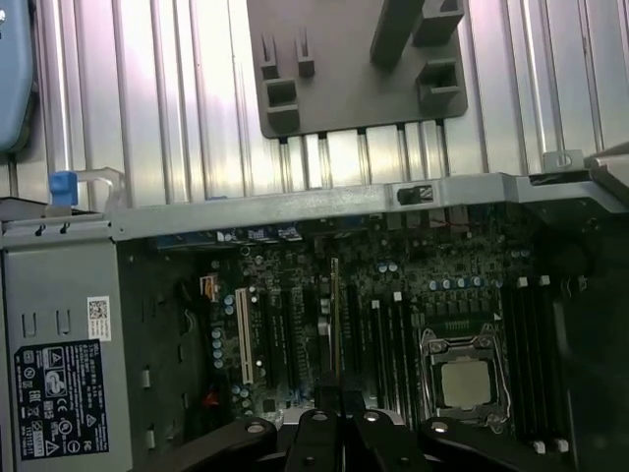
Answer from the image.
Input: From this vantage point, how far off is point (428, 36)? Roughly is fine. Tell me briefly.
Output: The distance from the camera to point (428, 36) is 37 cm.
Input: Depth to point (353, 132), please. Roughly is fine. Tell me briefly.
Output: The camera is separated from point (353, 132) by 39 cm.
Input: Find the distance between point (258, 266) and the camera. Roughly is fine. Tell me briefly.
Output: The distance between the lens and point (258, 266) is 37 cm.
